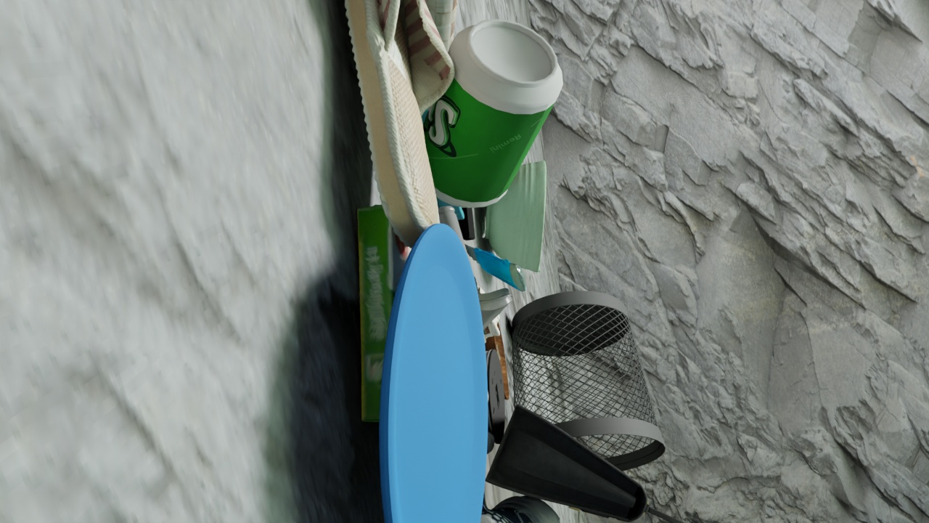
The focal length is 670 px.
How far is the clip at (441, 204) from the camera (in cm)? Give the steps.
Opposite edges: (423, 114), (458, 221)
Actual size parallel to the image plane: about 10.9 cm
Size in the image = sqrt((458 - 423)^2 + (221 - 114)^2) = 113 px
Distance = focal length * actual size / size in the image = 670 * 10.9 / 113 = 64.6 cm
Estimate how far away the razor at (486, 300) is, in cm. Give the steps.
Opposite edges: (446, 206), (493, 321)
Actual size parallel to the image plane: about 11.3 cm
Size in the image = sqrt((493 - 446)^2 + (321 - 206)^2) = 124 px
Distance = focal length * actual size / size in the image = 670 * 11.3 / 124 = 61.1 cm
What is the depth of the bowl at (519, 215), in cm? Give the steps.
Opposite edges: (531, 162), (521, 268)
Actual size parallel to the image plane: about 14.4 cm
Size in the image = sqrt((531 - 521)^2 + (268 - 162)^2) = 106 px
Distance = focal length * actual size / size in the image = 670 * 14.4 / 106 = 91.0 cm
